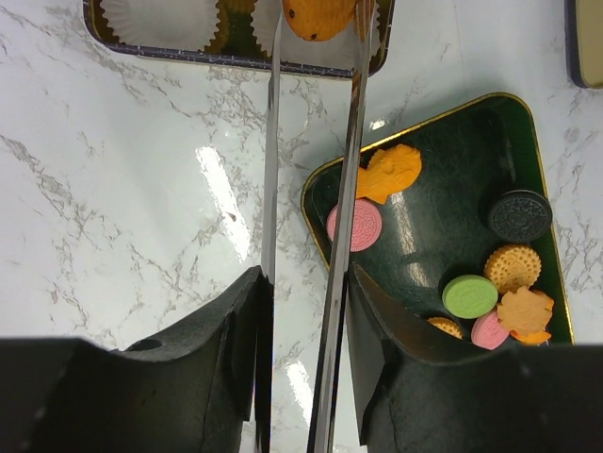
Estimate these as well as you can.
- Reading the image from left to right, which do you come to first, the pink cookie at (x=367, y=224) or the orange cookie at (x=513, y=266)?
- The pink cookie
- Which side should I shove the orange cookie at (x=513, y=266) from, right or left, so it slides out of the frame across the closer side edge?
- Left
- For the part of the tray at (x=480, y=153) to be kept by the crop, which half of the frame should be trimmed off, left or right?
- Left
